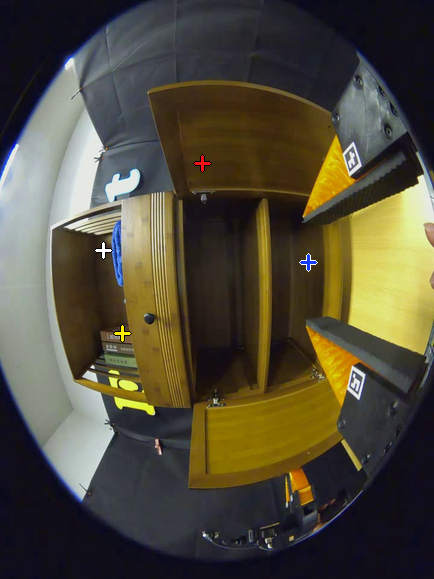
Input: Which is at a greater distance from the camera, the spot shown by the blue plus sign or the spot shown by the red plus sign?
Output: The spot shown by the blue plus sign, by depth.
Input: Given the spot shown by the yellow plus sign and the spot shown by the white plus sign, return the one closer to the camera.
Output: The spot shown by the yellow plus sign.
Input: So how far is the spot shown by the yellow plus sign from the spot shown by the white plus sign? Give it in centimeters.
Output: Looks like 16.3cm.
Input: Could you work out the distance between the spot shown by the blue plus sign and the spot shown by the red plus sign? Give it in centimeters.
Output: It comes to 24.0cm.
